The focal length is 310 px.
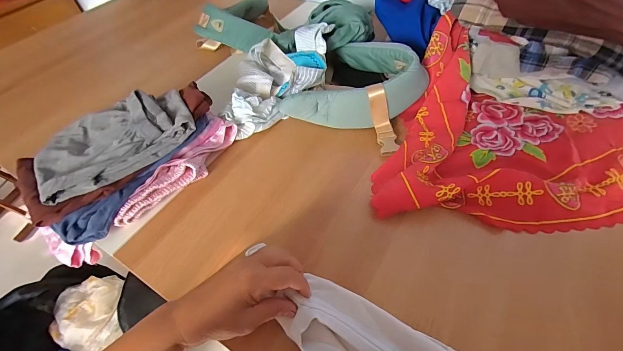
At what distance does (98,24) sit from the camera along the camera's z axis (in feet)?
3.208

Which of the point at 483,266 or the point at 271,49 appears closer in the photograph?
the point at 483,266

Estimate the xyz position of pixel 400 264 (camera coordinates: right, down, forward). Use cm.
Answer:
(11.1, 11.1, 38.5)

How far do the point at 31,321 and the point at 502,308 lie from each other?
1.044 m

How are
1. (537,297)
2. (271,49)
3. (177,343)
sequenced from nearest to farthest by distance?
(177,343) < (537,297) < (271,49)

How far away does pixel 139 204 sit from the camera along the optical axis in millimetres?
442

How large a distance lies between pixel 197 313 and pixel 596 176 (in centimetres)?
55.9

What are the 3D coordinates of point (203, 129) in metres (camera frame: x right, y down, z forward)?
(-0.180, -0.077, 0.516)

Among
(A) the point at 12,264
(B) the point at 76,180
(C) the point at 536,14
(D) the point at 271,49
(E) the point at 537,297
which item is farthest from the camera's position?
(A) the point at 12,264

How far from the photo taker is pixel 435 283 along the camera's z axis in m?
0.365

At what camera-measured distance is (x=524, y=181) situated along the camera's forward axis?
1.377ft

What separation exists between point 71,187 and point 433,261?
49.4cm

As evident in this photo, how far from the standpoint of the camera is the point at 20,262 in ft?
3.997

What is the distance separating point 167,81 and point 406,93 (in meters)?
0.569

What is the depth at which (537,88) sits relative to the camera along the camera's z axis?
0.546 meters

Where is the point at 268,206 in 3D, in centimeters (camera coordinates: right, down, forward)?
(-6.4, 4.6, 45.9)

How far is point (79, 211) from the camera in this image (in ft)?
1.388

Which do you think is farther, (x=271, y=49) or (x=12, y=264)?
(x=12, y=264)

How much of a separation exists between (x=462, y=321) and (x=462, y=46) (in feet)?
1.467

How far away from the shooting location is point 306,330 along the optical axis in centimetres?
31.8

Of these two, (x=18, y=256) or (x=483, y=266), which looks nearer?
(x=483, y=266)

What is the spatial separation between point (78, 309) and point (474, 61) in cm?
108.6

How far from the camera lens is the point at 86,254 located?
1.462 feet
